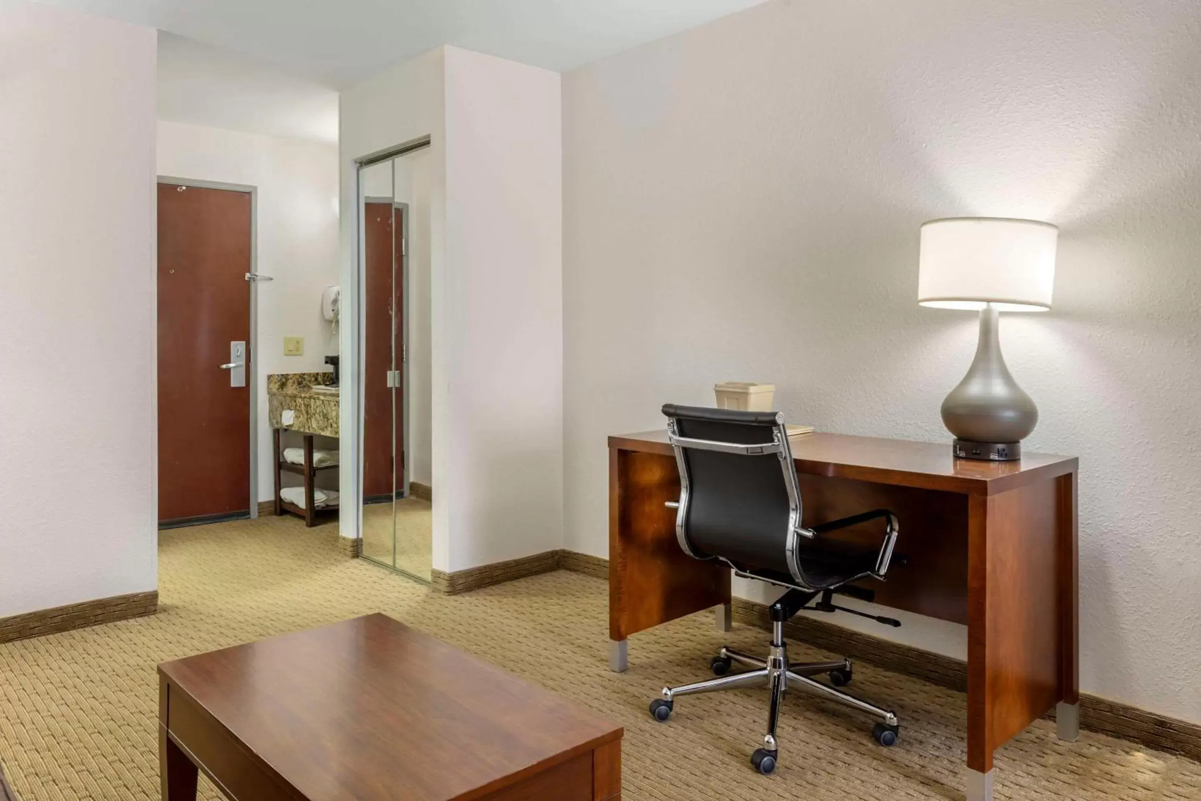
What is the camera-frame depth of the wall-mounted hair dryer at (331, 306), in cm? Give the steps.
Opposite edges: (331, 285), (330, 322)
Physical size across the line of sight: about 21.7 cm
Size in pixels = sqrt((331 - 330)^2 + (322 - 285)^2) = 37 px
Focal length: about 890 px
Distance = focal length * physical size / size in pixels = 890 * 21.7 / 37 = 522.0 cm
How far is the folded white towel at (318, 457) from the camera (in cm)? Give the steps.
Opposite edges: (282, 454), (338, 459)
Physical size across the line of sight: about 31.0 cm
Size in pixels = sqrt((338 - 282)^2 + (459 - 454)^2) = 56 px
Distance = focal length * physical size / size in pixels = 890 * 31.0 / 56 = 492.7 cm
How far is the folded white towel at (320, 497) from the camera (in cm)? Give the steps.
Opposite edges: (280, 497), (338, 497)
Physical size across the line of sight: about 32.4 cm
Size in pixels = 338 - 280 = 58 px
Distance = focal length * physical size / size in pixels = 890 * 32.4 / 58 = 497.2 cm
